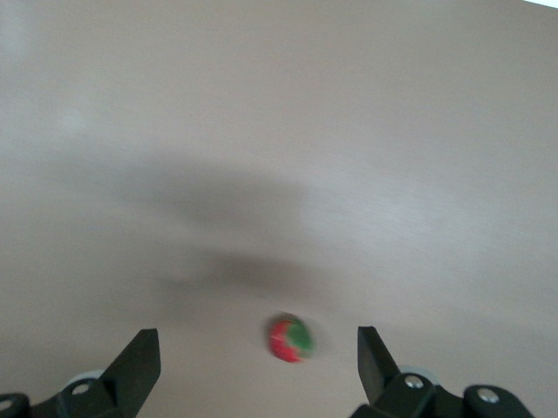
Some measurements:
camera to the spot at pixel (80, 124) distance pls
1: 11.0 in 2: 7.2 in
Answer: 1
From the spot at pixel (80, 124), how far is the spot at pixel (58, 26)?
1: 1.8 in 2: 6.1 in 3: 11.3 in 4: 3.3 in
Answer: 4
Work out how far the spot at pixel (195, 242) is from the spot at pixel (267, 164).
1: 13.1 in 2: 6.7 in 3: 1.7 in 4: 3.4 in
Answer: 4
How far away from the viewer does the spot at pixel (195, 242) sit?
1: 6.0 in 2: 10.9 in
Answer: 2
Depth to the spot at pixel (192, 131), please.
1: 10.8 in 2: 23.4 in
Answer: 1
Camera distance of the spot at pixel (79, 198)?
1: 16.8 in 2: 11.0 in
Answer: 2
Based on this photo, what's the distance between the spot at pixel (192, 131) and the spot at pixel (439, 87)?
1: 16.0 in 2: 8.0 in
Answer: 2
